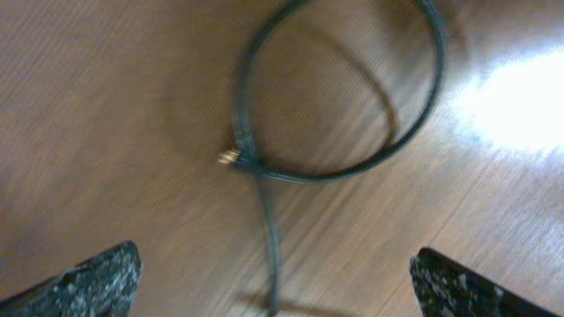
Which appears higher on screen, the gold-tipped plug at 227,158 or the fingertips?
The gold-tipped plug at 227,158.
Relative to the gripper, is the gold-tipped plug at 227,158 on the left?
Yes.
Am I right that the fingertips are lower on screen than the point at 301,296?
No.
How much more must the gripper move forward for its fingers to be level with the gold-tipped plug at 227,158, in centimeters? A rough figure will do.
10
